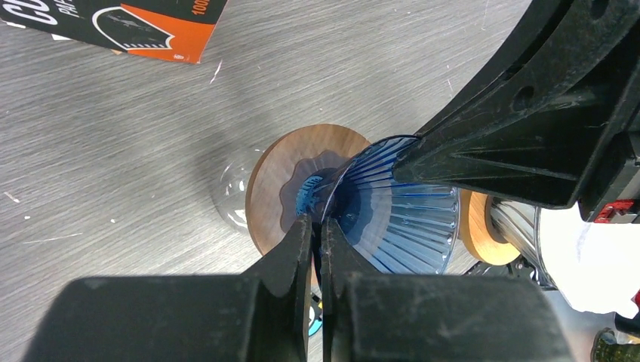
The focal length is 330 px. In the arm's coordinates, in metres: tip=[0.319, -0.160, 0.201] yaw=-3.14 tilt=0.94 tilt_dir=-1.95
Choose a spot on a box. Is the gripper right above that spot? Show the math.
Box: at (161, 29)
Where the gripper would land: (281, 212)
Gap right in the image: about -0.061 m
Gap up in the image: about 0.121 m
Image right, in the arm's axes = (cos(yaw), sin(yaw)) = (cos(-3.14), sin(-3.14)) = (-1.000, -0.002)
Image up, in the arm's axes = (-sin(yaw), cos(yaw)) = (0.002, -1.000)
Move = gap right * image right + gap up * image up = -0.061 * (-1.000, -0.002) + 0.121 * (0.002, -1.000) = (0.061, -0.121) m
New position = tip + move = (0.319, -0.160) + (0.061, -0.121) = (0.380, -0.281) m
Length of the move = sqrt(0.061^2 + (-0.121)^2) = 0.136 m
Lined up (within 0.02 m)? 0.136 >= 0.02, so no
